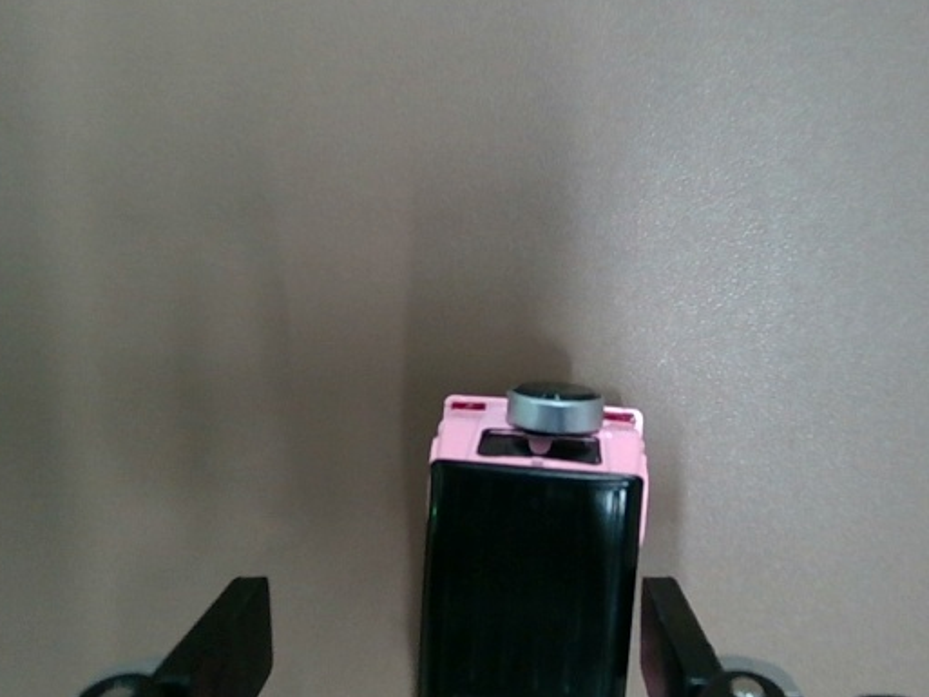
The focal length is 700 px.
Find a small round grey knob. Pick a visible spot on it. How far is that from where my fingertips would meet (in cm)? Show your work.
Where the fingertips would meet: at (456, 597), depth ≈ 16.4 cm
Small round grey knob: at (553, 408), depth ≈ 15.2 cm
Ahead = object depth − fingertip depth = 15.2 − 16.4 = -1.2 cm
Right of the fingertips ≈ 2.2 cm
Down from the fingertips ≈ -4.6 cm
Distance = √(ahead² + right² + down²) = √((-1.2)² + 2.2² + (-4.6)²) = 5.2 cm
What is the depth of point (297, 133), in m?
0.181
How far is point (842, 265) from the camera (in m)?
0.171
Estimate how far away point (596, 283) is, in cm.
17.7
